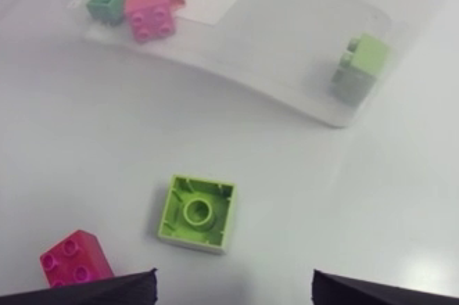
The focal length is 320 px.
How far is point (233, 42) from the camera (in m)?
0.203
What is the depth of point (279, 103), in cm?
18.6
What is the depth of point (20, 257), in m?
0.166
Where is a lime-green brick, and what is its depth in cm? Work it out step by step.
Position in the image: (197, 214)
Endpoints: (191, 246), (204, 180)
Span in pixels = sqrt((204 - 191)^2 + (246 - 180)^2) = 67 px
Actual span ≈ 3.3 cm
Distance = focal length * actual span / span in pixels = 320 * 3.3 / 67 = 15.8 cm
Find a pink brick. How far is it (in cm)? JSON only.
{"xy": [147, 6], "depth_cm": 17.8}
